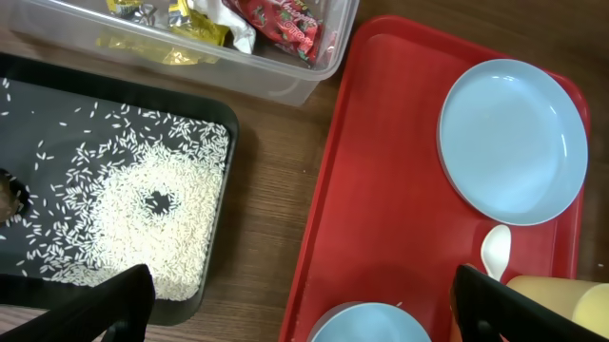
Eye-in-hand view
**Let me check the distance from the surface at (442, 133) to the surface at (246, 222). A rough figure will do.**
Around 0.22 m.

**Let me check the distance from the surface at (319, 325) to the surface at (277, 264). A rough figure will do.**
Around 0.07 m.

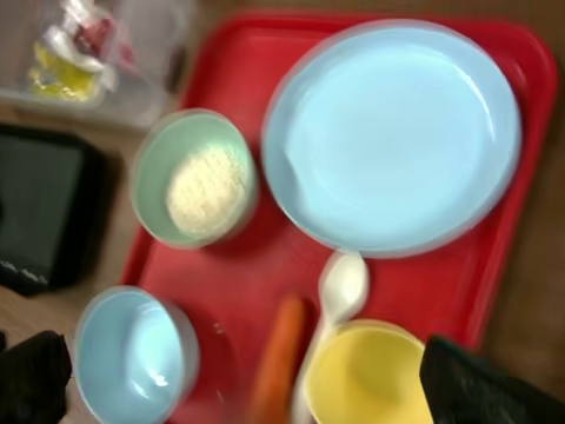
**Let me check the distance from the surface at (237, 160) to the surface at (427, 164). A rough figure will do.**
Around 0.16 m.

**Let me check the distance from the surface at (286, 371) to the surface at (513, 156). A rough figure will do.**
Around 0.22 m.

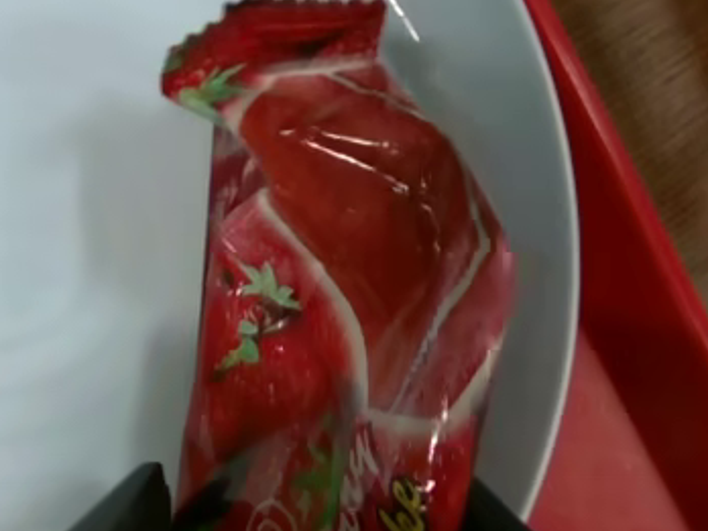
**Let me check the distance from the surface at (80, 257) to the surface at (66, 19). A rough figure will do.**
Around 0.04 m.

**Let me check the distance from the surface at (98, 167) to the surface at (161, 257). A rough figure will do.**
Around 0.02 m.

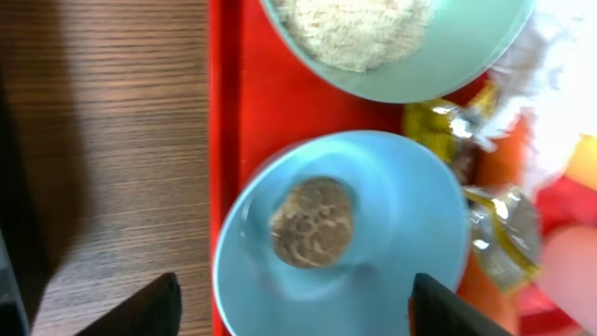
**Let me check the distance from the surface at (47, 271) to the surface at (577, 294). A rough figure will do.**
Around 0.30 m.

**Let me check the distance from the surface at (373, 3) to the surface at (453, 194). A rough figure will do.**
Around 0.09 m.

